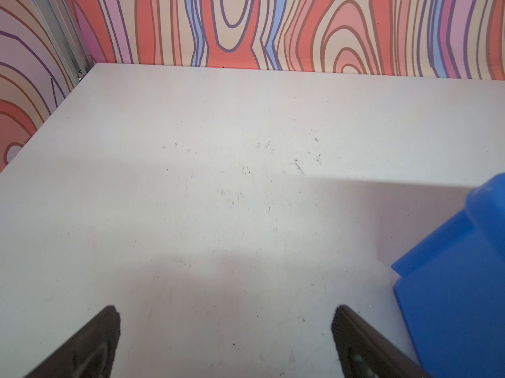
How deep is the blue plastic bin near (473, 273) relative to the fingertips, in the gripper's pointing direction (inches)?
0.4

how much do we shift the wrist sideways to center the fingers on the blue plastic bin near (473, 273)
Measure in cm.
11.1 right

